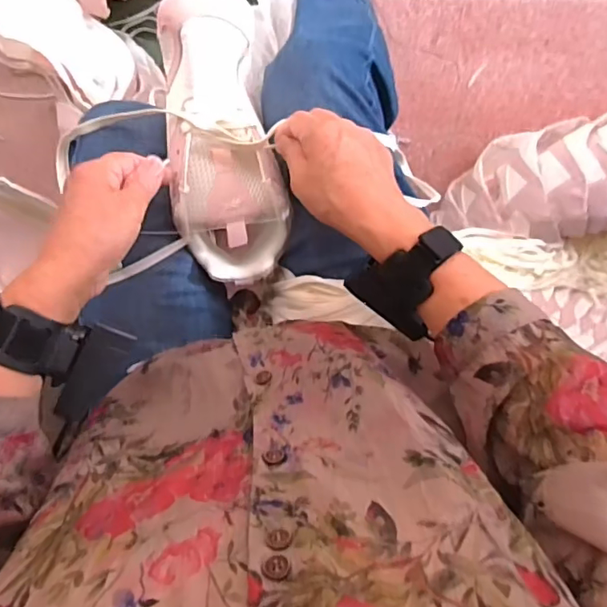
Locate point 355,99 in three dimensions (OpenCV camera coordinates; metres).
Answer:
(0.043, -0.169, 0.443)

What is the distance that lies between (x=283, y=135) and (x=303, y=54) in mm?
76

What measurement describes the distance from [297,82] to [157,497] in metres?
0.32

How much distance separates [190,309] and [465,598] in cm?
32.5

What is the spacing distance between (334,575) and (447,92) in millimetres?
794

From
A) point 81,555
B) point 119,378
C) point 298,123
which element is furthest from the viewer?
point 119,378

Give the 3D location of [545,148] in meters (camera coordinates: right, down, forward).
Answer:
(0.339, -0.217, 0.755)

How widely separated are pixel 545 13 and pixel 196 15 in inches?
25.99

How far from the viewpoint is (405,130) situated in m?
0.86

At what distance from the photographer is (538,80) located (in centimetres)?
83.9

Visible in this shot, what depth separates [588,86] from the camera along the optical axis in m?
0.85

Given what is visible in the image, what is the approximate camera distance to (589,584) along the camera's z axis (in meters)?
0.25

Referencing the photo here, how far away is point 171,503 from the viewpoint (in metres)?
0.28

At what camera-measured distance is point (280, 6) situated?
22.56 inches

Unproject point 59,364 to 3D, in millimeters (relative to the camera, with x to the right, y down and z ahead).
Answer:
(-157, 39, 344)

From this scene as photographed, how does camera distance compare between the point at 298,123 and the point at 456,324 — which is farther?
the point at 298,123

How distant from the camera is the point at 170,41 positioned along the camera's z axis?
0.41m

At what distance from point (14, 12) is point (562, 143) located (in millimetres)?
723

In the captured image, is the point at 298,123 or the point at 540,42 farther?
the point at 540,42

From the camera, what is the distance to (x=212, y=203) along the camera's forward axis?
1.435ft

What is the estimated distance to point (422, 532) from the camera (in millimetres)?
233

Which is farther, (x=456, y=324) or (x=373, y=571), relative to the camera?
(x=456, y=324)

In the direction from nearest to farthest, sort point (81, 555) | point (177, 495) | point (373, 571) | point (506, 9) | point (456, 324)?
point (373, 571), point (81, 555), point (177, 495), point (456, 324), point (506, 9)
